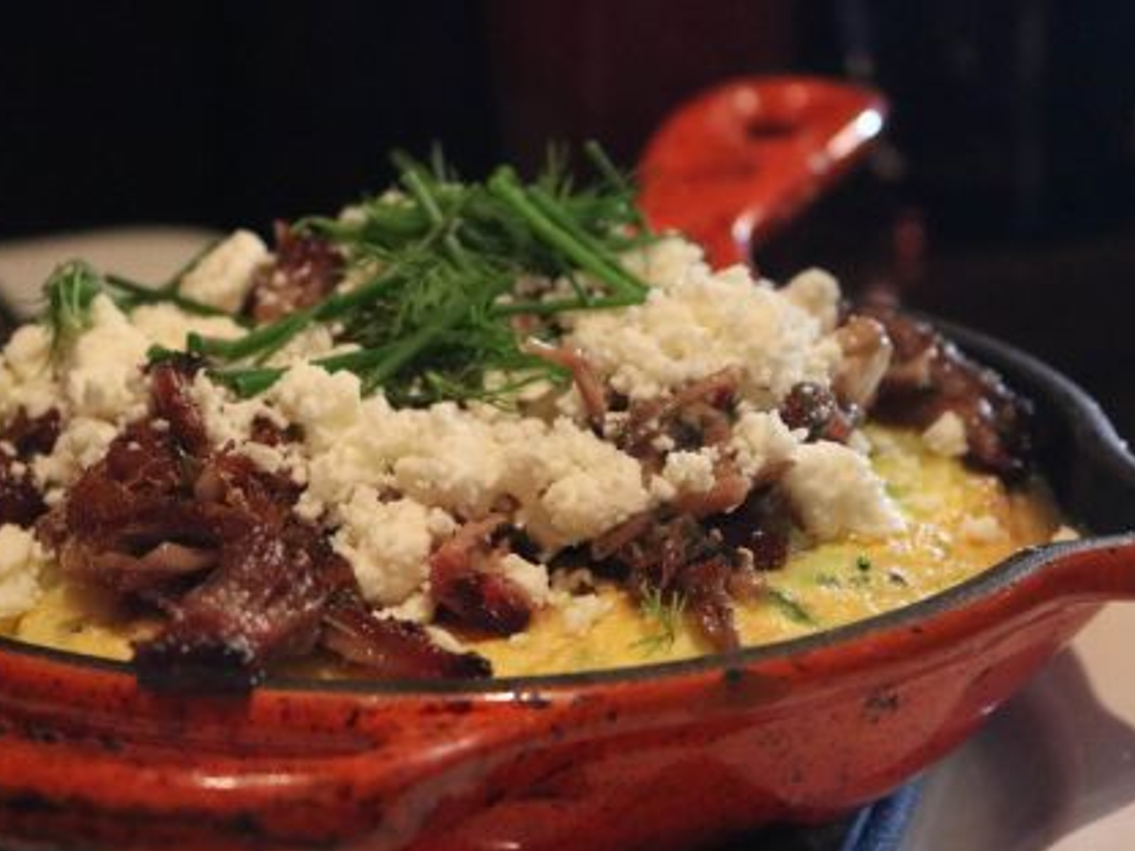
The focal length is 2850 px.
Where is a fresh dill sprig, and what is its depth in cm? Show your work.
Location: (459, 279)
Edges: (214, 366), (639, 219)
Size in the image = sqrt((639 - 214)^2 + (366 - 219)^2) = 450 px
Real size: about 6.8 cm
Depth = focal length * real size / size in the image = 2850 * 6.8 / 450 = 43.1 cm
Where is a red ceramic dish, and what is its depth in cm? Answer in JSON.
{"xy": [451, 737], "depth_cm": 33.1}
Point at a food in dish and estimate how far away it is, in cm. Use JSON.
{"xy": [435, 454], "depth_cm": 37.7}
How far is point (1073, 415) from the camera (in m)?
0.424
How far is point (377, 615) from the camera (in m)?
0.369
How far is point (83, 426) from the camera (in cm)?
39.8
